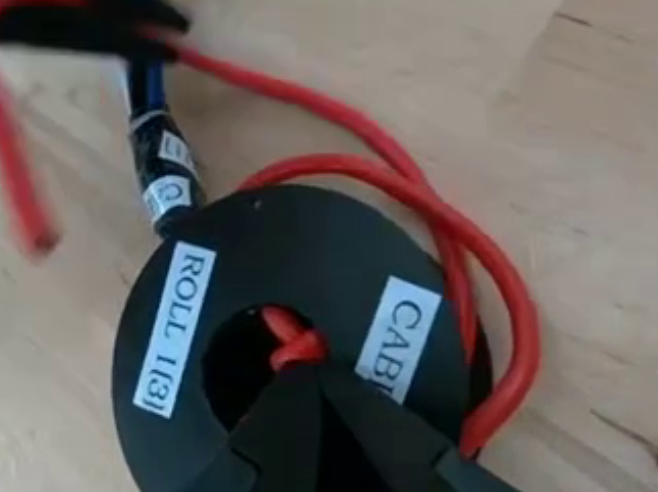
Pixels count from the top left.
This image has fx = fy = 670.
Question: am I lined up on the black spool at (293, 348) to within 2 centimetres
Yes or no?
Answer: Yes

